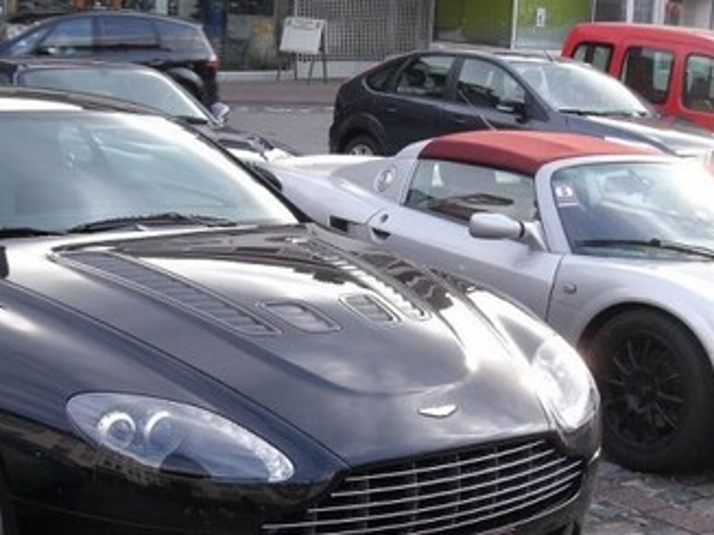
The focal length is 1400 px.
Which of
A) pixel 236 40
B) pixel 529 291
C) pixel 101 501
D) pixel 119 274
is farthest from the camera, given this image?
pixel 236 40

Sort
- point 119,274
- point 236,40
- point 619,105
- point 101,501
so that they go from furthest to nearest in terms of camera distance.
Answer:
point 236,40, point 619,105, point 119,274, point 101,501

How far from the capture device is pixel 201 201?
5096 millimetres

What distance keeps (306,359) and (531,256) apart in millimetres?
2839

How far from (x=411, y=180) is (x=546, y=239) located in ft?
3.61

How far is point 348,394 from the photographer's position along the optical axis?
368 centimetres

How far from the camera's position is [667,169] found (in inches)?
272

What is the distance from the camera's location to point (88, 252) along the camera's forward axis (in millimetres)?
4439

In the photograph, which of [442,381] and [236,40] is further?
[236,40]

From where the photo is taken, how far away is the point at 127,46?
17.0 meters

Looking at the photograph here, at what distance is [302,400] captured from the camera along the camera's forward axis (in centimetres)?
363

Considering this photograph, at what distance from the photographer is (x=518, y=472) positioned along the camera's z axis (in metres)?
3.85

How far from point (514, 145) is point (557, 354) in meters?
2.66

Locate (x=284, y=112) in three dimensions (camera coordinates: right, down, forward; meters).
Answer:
(-1.20, -2.58, 23.43)

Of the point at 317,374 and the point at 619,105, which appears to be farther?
the point at 619,105

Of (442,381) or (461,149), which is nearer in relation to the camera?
(442,381)

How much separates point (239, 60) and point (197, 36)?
1255 centimetres

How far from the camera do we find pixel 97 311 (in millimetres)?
3913

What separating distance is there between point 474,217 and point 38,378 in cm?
300

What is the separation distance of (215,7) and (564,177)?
23464mm

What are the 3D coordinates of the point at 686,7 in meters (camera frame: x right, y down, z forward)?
(9.44, -7.43, 40.48)

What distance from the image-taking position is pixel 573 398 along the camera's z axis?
426 centimetres

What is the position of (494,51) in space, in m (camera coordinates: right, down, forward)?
(1.29, -2.03, 13.27)
